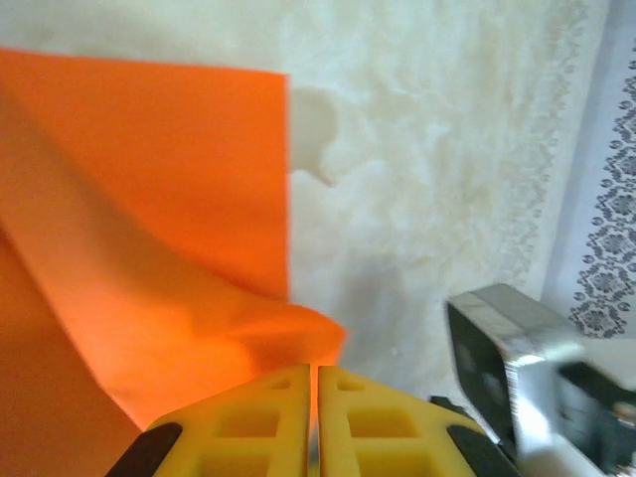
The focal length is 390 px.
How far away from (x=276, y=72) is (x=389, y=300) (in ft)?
0.378

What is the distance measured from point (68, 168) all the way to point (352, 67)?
9.2cm

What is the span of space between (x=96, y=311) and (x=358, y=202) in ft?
0.310

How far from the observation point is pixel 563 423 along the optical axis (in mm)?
106

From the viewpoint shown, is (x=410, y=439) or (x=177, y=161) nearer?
(x=410, y=439)

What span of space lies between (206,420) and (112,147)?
0.053 m

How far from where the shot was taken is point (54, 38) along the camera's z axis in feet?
0.210

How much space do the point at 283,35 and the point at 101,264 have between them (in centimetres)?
7.2

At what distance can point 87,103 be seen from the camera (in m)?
0.070

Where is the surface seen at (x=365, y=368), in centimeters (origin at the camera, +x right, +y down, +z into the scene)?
(2.4, 5.6, 17.4)

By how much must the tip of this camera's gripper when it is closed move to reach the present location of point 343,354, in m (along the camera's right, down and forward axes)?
(0.012, 0.011, 0.064)

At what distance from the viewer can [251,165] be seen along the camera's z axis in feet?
0.329

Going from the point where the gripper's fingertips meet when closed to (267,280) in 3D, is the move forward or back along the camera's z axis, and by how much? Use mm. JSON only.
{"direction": "forward", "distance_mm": 20}

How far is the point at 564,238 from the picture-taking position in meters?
0.618

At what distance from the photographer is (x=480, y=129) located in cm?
23.2

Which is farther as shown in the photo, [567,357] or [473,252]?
[473,252]

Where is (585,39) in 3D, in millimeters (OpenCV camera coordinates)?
(324, -239, 456)

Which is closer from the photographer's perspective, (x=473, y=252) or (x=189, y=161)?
(x=189, y=161)

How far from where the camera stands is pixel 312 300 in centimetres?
13.4

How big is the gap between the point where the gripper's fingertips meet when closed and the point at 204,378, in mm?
28

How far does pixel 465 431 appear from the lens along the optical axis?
0.063 meters

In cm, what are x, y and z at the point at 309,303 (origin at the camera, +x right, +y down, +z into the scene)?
(-0.1, 2.1, 13.3)

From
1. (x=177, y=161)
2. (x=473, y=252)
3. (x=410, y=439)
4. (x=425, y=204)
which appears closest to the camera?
(x=410, y=439)

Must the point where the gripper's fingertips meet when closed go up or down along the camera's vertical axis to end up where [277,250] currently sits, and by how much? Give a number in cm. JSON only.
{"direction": "up", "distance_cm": 3.2}

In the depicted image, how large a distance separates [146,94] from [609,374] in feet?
0.420

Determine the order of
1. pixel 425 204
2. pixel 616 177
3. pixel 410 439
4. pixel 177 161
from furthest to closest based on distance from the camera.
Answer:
1. pixel 616 177
2. pixel 425 204
3. pixel 177 161
4. pixel 410 439

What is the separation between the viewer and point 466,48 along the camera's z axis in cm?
19.3
